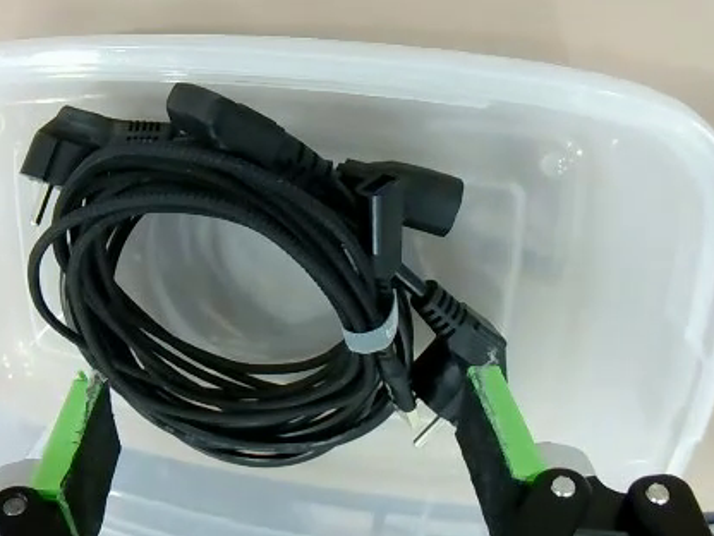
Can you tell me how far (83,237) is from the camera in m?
0.22

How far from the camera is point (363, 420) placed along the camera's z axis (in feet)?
0.80

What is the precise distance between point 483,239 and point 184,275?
13.6 centimetres

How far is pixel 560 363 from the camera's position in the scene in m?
0.28

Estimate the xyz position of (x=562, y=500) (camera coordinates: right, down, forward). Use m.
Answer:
(0.035, 0.039, 0.097)

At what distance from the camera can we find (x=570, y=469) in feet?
0.35

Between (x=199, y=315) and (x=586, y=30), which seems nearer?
(x=586, y=30)

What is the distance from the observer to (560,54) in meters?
0.23

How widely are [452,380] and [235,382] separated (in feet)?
0.31

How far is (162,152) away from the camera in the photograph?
190 millimetres

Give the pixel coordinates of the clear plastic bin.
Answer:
(634, 194)

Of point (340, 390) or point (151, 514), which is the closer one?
point (340, 390)

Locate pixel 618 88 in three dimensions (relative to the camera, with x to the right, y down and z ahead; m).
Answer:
(0.064, -0.042, 0.138)

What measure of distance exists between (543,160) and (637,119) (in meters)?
0.10

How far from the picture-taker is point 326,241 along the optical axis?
0.19 m

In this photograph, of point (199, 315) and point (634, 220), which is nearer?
point (634, 220)

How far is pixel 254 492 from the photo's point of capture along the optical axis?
0.28 meters

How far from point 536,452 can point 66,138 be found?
0.21 m
